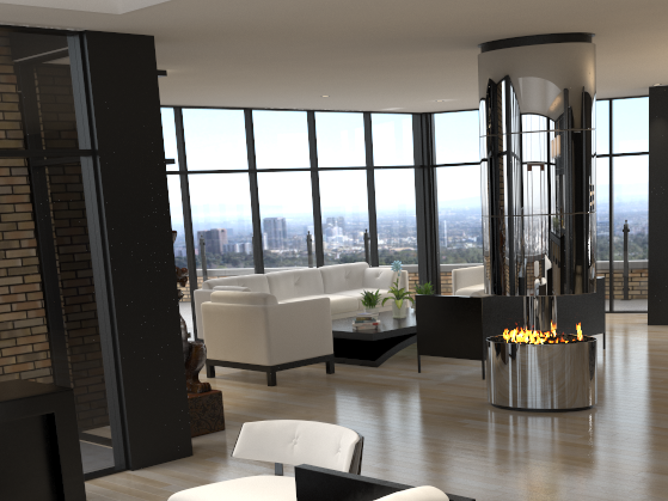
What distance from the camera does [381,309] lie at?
1297cm

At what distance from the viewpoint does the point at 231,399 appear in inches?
363

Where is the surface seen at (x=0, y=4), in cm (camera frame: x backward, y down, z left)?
(-581, -123, 170)

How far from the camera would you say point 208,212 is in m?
12.4

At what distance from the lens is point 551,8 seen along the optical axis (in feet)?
21.9

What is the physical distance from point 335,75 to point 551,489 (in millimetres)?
5067

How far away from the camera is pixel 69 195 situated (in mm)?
6739

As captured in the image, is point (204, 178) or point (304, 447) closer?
point (304, 447)

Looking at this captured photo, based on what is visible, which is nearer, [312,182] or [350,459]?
[350,459]

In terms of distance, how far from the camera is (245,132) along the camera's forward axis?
12.8 m

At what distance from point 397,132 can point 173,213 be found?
3794mm

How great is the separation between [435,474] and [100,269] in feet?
8.14

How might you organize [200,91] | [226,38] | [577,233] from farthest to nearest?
[200,91] → [577,233] → [226,38]

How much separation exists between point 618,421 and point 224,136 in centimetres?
656

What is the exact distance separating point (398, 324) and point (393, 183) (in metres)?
3.82

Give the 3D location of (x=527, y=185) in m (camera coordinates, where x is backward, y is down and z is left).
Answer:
(-7.86, -0.47, -1.42)

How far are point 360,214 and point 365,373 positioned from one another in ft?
13.8

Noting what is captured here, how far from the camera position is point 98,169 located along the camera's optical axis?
6784 mm

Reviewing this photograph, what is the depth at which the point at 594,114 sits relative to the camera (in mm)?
7863

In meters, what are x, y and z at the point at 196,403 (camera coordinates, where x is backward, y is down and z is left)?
(-7.80, 1.13, 1.02)

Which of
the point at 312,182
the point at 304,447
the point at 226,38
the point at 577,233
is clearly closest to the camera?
the point at 304,447

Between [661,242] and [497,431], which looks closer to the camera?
[497,431]

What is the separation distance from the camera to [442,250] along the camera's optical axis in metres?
14.9
